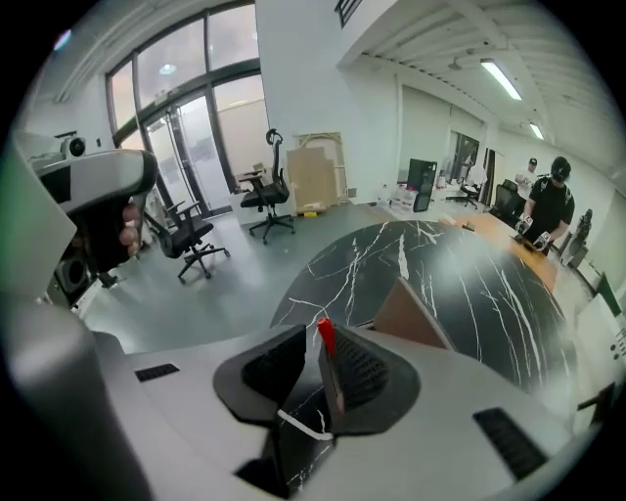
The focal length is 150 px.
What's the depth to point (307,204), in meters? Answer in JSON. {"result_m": 2.540}
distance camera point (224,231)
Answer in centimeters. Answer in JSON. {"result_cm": 227.5}
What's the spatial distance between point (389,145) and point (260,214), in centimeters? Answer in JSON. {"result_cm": 283.1}
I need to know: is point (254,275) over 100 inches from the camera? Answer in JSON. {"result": false}
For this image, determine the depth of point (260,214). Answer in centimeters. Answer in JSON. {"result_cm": 234.4}
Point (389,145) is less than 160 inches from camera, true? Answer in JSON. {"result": true}
